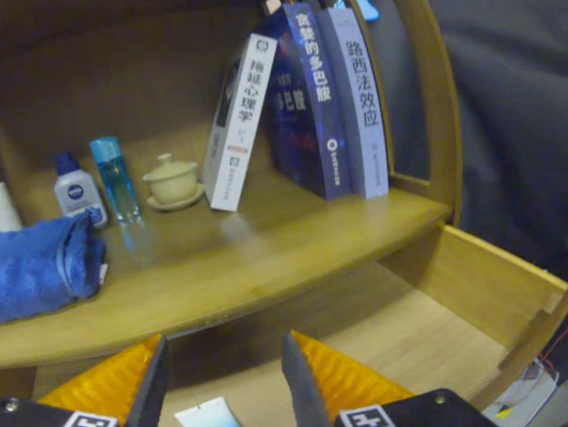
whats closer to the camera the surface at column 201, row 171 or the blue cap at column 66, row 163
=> the blue cap at column 66, row 163
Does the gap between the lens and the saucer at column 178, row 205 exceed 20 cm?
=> yes
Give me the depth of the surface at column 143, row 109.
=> 44.2 cm
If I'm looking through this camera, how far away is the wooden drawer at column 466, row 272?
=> 27.3 cm
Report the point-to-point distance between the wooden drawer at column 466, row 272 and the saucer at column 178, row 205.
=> 36.9 cm
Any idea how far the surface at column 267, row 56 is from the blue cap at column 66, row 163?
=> 31.7 cm
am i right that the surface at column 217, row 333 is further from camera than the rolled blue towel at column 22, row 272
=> yes
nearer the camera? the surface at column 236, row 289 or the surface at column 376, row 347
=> the surface at column 236, row 289
